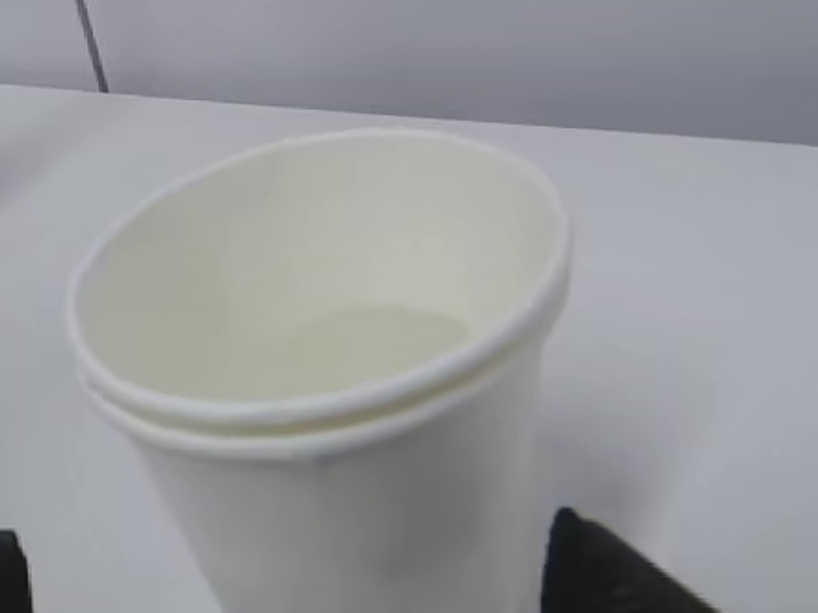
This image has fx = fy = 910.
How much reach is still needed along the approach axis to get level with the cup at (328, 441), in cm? 0.8 centimetres.
